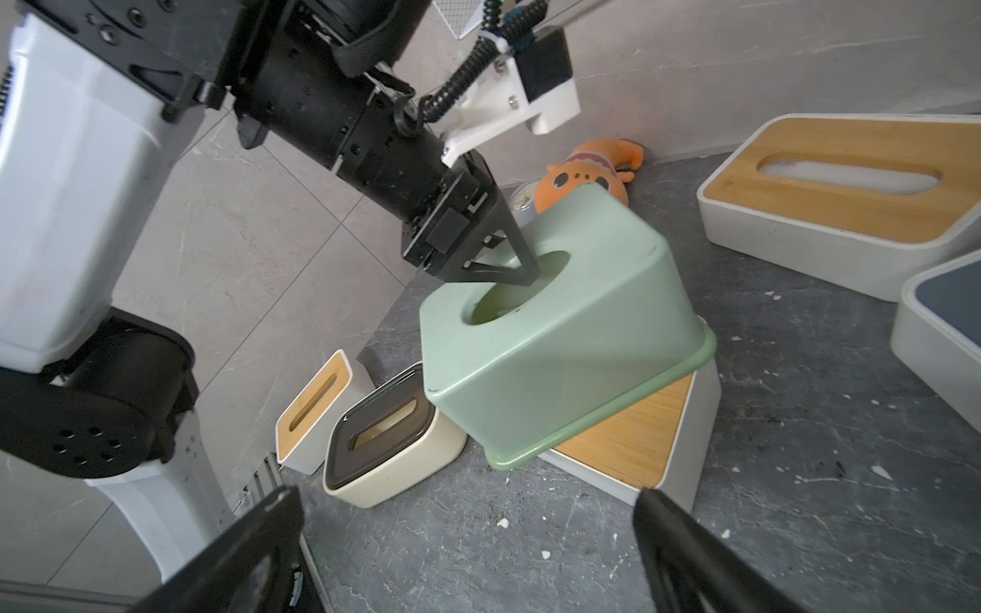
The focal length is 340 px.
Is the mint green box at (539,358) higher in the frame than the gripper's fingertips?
yes
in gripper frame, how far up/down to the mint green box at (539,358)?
down 0.026 m
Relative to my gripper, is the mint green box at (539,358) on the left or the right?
right
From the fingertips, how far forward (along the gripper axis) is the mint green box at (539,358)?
0.103 m
